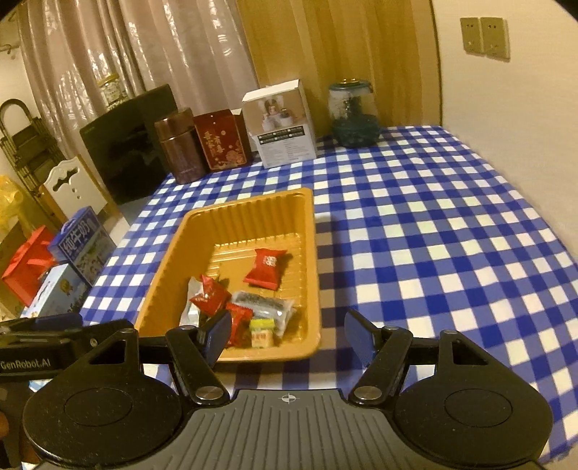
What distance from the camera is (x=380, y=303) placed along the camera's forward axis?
300mm

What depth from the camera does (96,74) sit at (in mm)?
1148

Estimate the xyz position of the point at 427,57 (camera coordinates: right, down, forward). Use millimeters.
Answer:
(380, -524, 522)

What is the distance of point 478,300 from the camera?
260 mm

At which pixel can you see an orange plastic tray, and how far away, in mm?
[252,202], 414 mm

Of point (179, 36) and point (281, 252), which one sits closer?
point (281, 252)

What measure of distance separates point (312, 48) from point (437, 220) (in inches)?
20.64

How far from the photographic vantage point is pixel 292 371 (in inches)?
10.35

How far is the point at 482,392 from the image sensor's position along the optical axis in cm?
4.7

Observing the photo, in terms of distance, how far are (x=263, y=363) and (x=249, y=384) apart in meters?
0.03

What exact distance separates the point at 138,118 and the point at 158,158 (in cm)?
16.8

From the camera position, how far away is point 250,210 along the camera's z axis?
0.42m

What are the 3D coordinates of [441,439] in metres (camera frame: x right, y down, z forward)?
(0.030, 0.038, 0.037)

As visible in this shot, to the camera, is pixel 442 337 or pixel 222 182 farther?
pixel 222 182

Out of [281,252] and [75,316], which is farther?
[281,252]

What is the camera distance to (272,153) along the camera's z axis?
0.62 m

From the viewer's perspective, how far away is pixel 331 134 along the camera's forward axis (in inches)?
28.02

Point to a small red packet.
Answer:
(237,323)

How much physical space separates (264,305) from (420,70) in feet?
2.37
